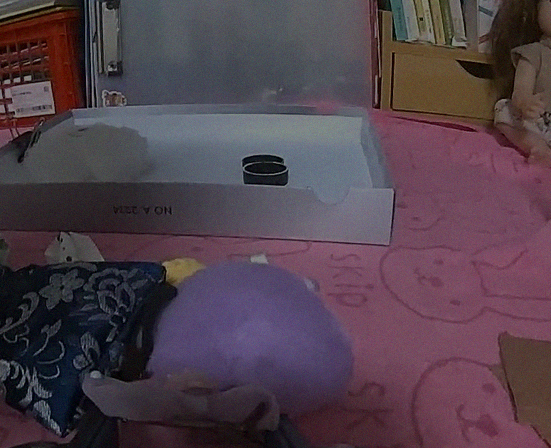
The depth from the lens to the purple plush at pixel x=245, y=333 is 17 cm.
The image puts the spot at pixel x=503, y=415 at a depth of 18 cm.
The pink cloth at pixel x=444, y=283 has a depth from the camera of 27 cm.
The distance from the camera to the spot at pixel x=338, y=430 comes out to 18 cm.
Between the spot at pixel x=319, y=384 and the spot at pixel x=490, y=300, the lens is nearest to the spot at pixel x=319, y=384.
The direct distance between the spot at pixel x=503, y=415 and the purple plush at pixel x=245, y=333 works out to 11 cm.
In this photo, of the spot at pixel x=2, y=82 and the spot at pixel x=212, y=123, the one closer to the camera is the spot at pixel x=212, y=123.
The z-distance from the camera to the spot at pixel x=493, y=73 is 59 cm.
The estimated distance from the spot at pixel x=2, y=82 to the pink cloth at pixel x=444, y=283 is 59 cm.
